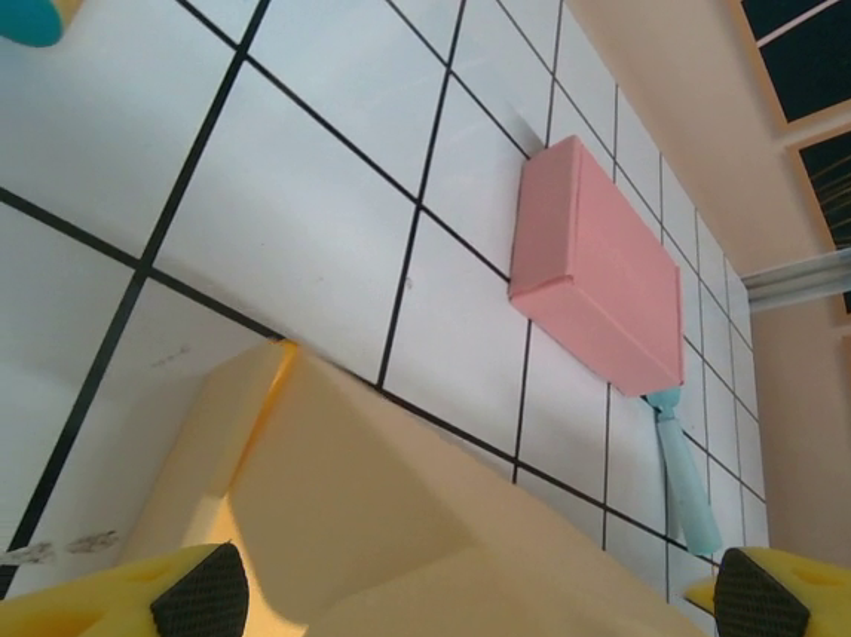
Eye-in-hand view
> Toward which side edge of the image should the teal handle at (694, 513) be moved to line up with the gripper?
left
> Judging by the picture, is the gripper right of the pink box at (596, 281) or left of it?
left
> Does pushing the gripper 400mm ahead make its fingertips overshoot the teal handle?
yep
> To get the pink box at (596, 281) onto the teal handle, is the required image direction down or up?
down
